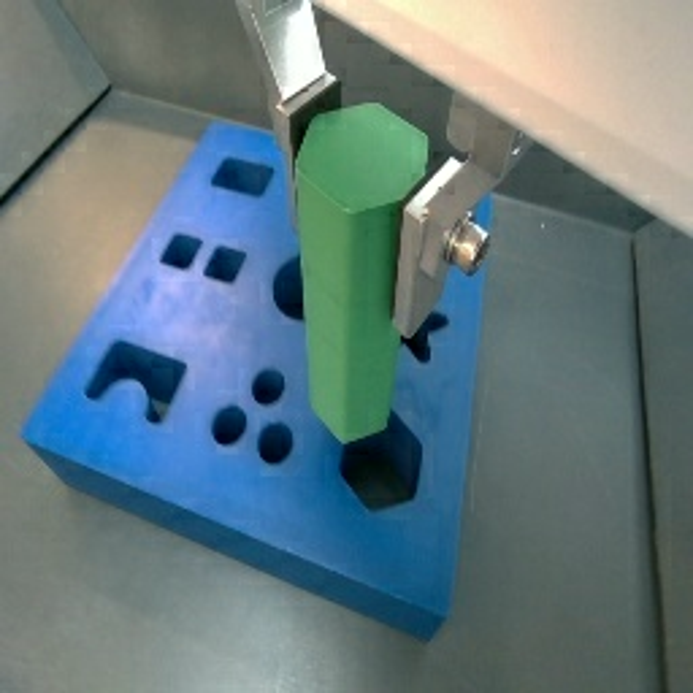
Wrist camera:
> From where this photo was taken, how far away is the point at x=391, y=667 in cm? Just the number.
22.0
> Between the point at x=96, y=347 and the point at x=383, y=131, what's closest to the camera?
point at x=383, y=131
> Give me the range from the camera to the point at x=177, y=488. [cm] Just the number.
21.1
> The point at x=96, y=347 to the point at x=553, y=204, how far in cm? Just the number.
37.3
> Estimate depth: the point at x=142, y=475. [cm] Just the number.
21.4
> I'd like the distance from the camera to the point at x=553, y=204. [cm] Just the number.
37.6
